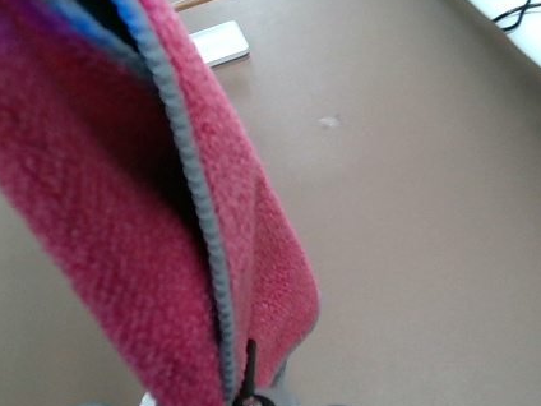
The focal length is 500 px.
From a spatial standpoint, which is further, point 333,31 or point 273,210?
point 333,31

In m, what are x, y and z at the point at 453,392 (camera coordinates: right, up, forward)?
(0.150, -0.155, 0.409)

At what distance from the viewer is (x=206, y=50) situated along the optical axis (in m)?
0.796

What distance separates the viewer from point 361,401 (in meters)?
0.418

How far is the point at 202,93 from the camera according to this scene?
110mm

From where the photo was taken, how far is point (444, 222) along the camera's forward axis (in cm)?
51.5

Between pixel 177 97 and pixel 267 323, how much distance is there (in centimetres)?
8.2

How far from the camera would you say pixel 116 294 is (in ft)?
0.325

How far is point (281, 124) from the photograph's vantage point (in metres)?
0.658

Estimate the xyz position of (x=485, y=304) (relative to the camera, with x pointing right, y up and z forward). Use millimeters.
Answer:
(195, -92, 452)

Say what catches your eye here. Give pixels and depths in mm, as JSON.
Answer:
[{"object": "cloth", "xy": [107, 201], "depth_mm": 99}]

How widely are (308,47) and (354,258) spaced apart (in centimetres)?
39.4

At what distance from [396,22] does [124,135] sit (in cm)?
74.8

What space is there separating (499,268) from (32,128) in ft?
1.540

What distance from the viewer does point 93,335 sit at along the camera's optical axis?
1.658ft

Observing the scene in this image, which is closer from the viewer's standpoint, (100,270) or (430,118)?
(100,270)

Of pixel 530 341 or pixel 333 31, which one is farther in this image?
pixel 333 31

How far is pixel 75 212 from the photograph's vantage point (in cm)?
9.4
